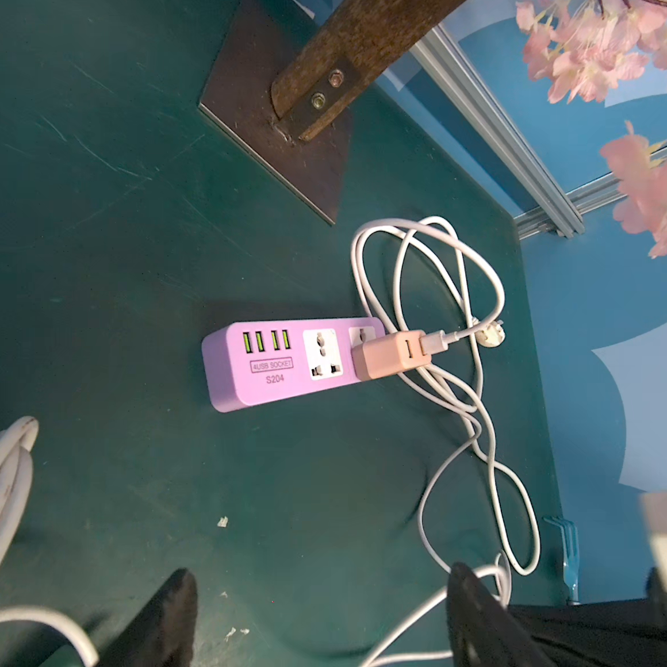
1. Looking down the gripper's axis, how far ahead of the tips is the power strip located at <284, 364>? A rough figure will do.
16 centimetres.
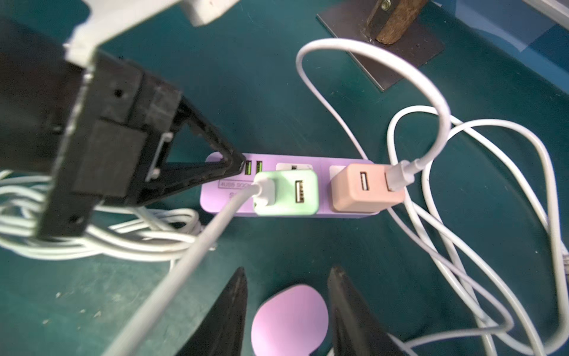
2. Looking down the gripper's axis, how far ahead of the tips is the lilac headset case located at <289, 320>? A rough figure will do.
3 centimetres.
